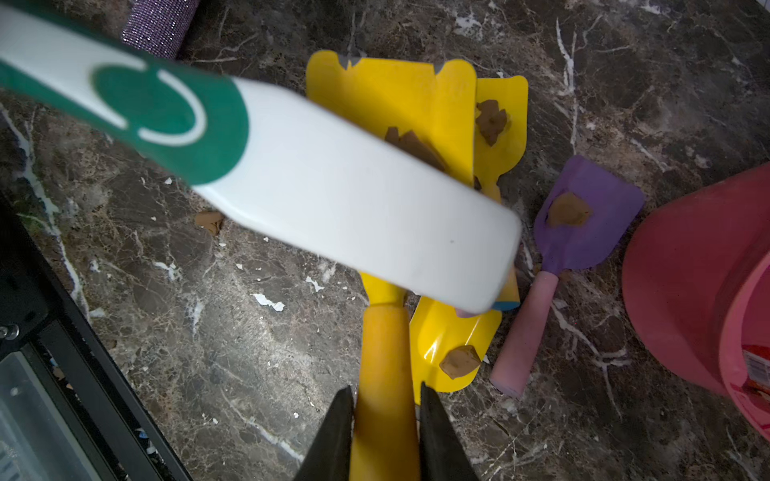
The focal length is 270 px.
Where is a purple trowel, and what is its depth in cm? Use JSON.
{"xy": [606, 213], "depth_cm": 23.8}
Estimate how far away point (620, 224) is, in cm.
23.6
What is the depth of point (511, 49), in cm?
27.8
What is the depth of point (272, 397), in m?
0.24
